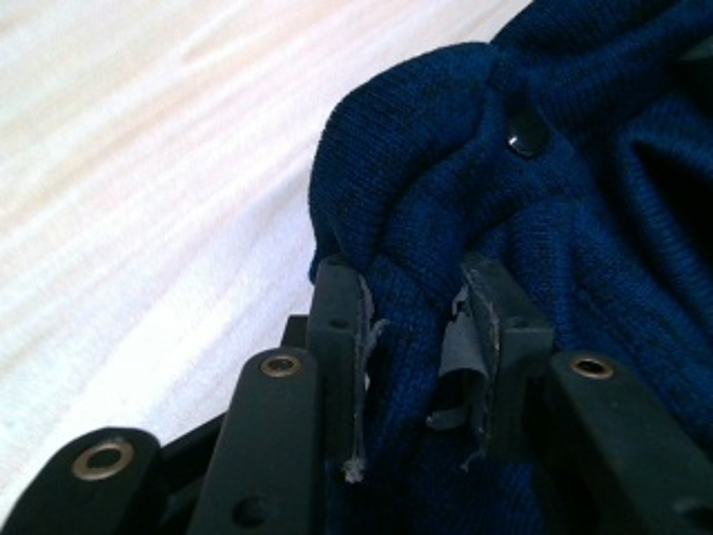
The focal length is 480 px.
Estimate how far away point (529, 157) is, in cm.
9.6
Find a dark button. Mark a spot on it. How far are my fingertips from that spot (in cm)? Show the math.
Where the fingertips would meet: pixel (409, 295), depth ≈ 11.2 cm
Dark button: pixel (526, 130), depth ≈ 9.6 cm
Ahead = object depth − fingertip depth = 9.6 − 11.2 = -1.6 cm
Right of the fingertips ≈ 2.2 cm
Down from the fingertips ≈ -3.4 cm
Straight-line distance = √(ahead² + right² + down²) = √((-1.6)² + 2.2² + (-3.4)²) = 4.4 cm
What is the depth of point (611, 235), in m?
0.095
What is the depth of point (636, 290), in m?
0.089
